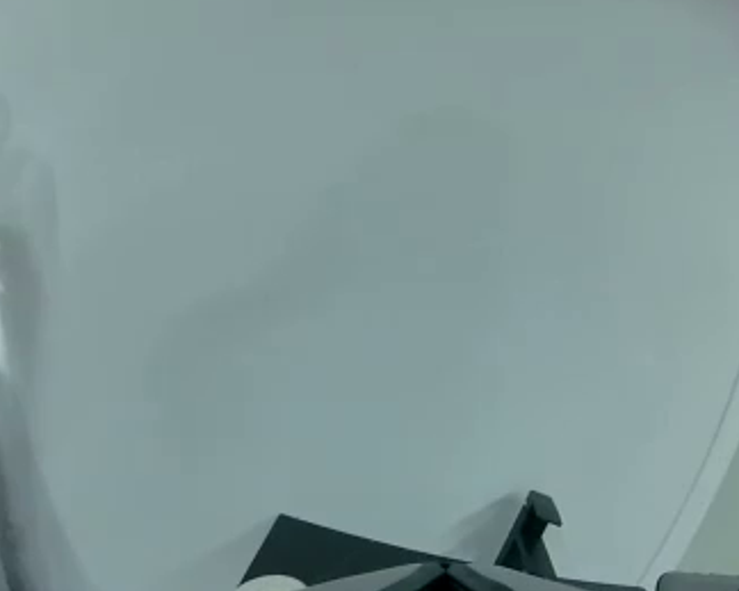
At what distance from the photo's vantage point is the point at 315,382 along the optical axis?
509 mm

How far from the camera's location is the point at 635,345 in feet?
1.556

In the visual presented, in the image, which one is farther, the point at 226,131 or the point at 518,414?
the point at 226,131

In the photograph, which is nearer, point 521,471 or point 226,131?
point 521,471

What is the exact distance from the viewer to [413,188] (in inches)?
20.51

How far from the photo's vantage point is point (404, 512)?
481mm

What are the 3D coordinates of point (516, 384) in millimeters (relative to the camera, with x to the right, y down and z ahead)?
(225, 130, 484)

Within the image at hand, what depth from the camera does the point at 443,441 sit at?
48.6cm

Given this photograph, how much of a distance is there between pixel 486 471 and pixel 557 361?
214 millimetres

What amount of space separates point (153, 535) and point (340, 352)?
1.674 ft

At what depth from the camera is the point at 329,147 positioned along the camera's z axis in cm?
53.6

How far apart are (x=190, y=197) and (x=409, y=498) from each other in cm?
59.3

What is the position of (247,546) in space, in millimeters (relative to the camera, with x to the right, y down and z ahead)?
(-237, 419, 496)

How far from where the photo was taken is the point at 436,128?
52.7 cm

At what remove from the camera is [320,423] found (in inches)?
19.82

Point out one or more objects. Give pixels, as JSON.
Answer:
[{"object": "dish", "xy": [268, 589]}]

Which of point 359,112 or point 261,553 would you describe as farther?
point 359,112

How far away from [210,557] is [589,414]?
73.3 centimetres
